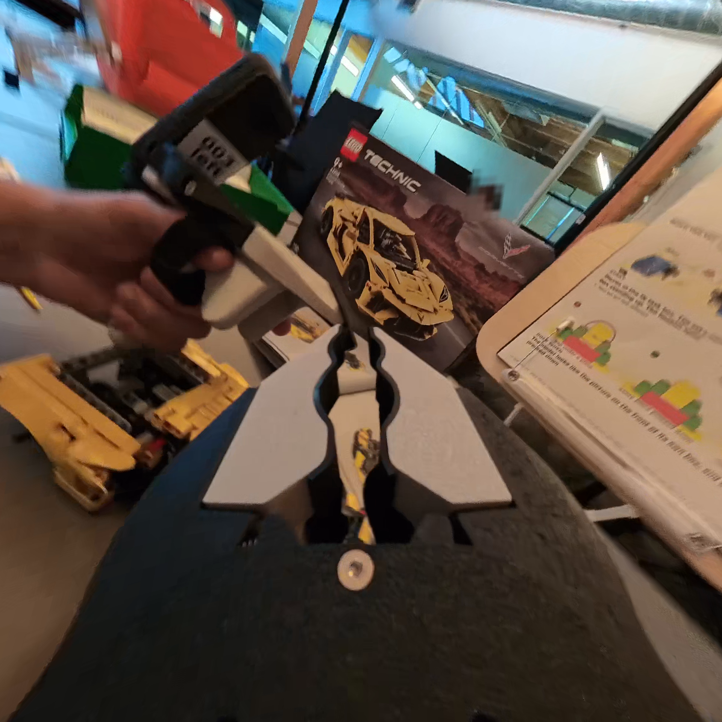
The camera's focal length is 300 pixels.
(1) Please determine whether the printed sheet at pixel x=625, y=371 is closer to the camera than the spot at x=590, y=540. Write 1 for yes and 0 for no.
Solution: 0
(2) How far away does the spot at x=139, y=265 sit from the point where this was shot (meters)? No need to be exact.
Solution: 0.20
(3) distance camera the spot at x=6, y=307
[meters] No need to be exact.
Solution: 0.24
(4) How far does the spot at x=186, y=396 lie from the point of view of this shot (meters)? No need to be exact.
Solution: 0.19
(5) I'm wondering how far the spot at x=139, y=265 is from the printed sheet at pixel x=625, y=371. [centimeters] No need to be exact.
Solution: 44
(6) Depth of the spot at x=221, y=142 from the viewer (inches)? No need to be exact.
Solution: 8
